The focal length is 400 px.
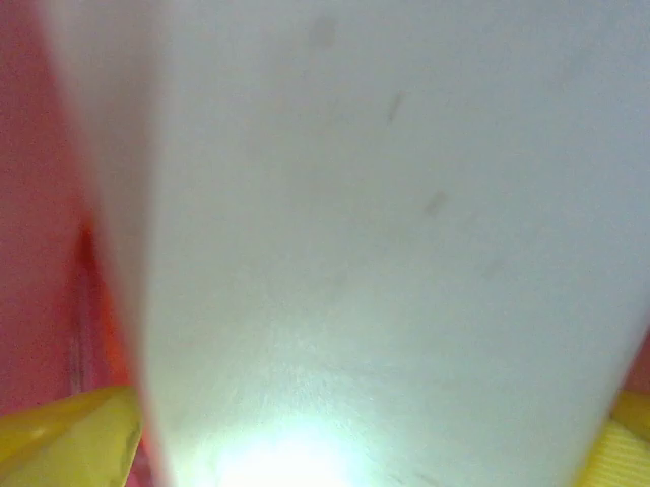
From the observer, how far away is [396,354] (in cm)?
11.4

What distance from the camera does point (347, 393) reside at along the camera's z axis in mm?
118

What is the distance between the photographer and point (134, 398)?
91mm
